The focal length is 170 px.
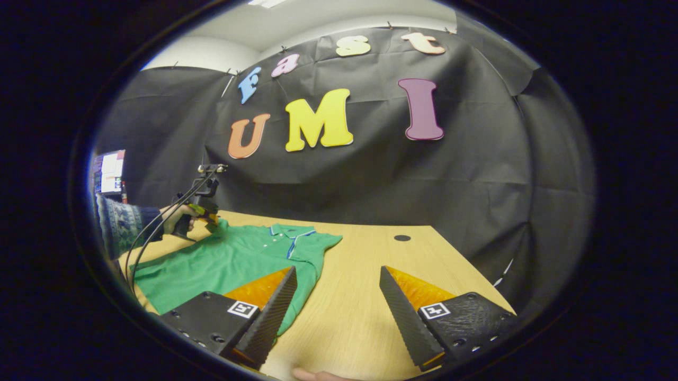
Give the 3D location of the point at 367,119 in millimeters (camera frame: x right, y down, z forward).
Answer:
(107, -340, 606)

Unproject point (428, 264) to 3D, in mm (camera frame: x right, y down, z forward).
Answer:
(204, 186, 325)

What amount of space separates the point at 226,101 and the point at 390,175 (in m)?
1.29

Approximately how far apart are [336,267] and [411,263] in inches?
6.99

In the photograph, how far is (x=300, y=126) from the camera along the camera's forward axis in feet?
2.40

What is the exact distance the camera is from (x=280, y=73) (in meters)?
0.74

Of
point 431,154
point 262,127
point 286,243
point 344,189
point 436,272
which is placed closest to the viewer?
point 436,272

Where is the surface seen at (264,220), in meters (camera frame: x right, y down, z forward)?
(-0.364, 0.136, 0.731)

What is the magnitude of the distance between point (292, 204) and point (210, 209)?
1.455 ft

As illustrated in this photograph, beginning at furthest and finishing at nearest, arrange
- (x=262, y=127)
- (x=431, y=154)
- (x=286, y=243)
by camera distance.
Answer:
(x=262, y=127), (x=431, y=154), (x=286, y=243)

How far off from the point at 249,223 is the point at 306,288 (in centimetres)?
53.5

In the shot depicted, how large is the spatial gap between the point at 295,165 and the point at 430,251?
26.43 inches

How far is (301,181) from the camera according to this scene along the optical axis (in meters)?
0.76

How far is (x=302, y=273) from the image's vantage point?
31.3 centimetres

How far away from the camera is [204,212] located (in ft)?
1.17

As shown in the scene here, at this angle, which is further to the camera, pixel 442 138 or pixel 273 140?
pixel 273 140

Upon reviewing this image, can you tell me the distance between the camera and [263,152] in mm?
803

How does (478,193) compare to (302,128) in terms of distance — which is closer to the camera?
(478,193)

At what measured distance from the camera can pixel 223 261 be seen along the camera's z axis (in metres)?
0.31

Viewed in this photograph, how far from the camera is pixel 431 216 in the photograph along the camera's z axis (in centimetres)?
60.2

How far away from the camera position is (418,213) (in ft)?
2.06

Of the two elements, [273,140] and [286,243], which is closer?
[286,243]

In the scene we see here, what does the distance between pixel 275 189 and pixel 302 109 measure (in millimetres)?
480
